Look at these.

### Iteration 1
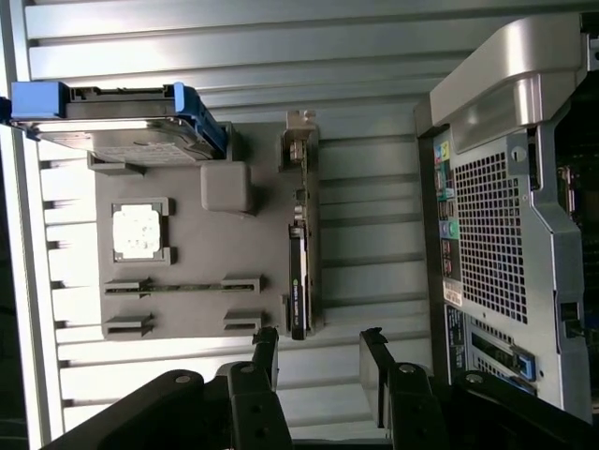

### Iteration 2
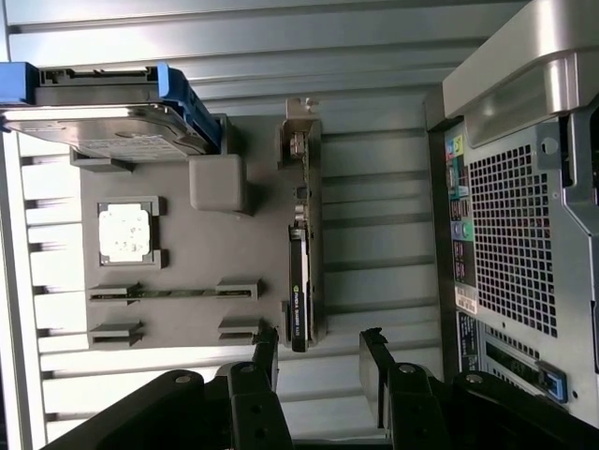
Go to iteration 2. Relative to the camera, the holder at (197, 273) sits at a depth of 33.6 centimeters.

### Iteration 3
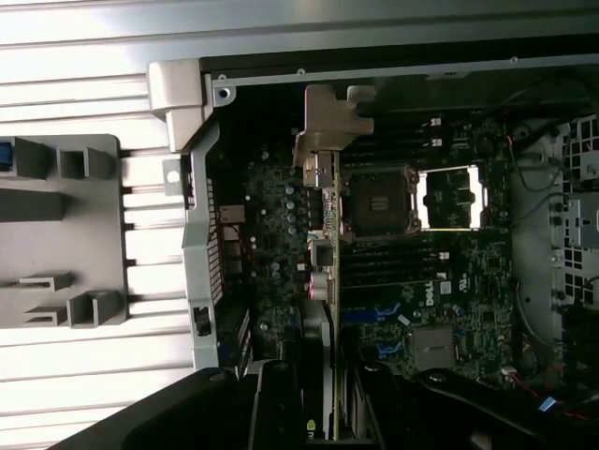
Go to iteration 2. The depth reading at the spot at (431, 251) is 34.2 centimeters.
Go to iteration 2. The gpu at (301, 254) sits 26.0 centimeters from the camera.

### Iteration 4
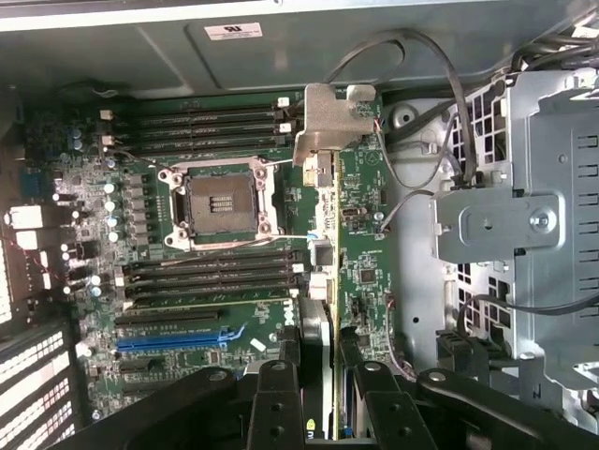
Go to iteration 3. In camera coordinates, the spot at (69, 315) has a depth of 36.1 centimeters.
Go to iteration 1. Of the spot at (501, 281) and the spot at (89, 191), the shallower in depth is the spot at (501, 281).

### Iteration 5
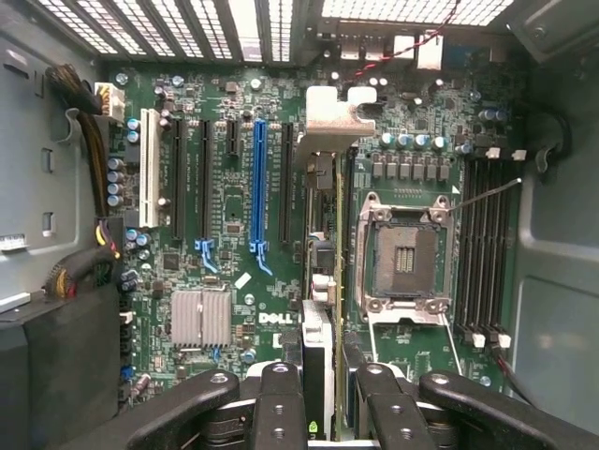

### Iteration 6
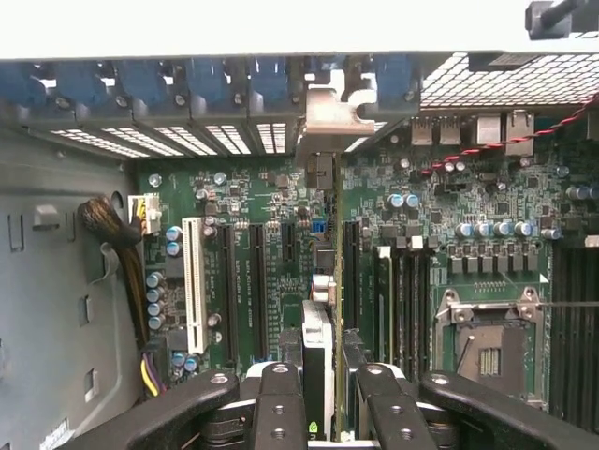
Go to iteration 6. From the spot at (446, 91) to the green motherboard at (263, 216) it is 12.8 centimeters.
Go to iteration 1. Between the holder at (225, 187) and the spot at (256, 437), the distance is 16.5 centimeters.
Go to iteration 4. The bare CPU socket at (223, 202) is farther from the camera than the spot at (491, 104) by 5.4 centimeters.
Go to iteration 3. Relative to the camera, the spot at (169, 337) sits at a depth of 41.0 centimeters.
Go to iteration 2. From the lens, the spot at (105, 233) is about 31.7 centimeters away.
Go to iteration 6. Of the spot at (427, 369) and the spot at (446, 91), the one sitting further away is the spot at (427, 369).
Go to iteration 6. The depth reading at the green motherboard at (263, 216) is 24.1 centimeters.
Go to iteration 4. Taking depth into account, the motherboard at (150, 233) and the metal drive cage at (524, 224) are 28.8 centimeters apart.
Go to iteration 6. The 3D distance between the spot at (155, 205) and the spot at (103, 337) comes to 8.2 centimeters.
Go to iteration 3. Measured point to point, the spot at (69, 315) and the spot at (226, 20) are 34.3 centimeters apart.
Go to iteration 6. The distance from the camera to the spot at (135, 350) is 23.9 centimeters.
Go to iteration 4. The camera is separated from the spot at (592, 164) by 24.5 centimeters.
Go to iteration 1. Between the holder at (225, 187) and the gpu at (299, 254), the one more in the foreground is the holder.
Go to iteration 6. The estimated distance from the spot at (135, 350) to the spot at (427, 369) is 19.4 centimeters.
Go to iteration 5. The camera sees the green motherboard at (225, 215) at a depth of 28.4 centimeters.
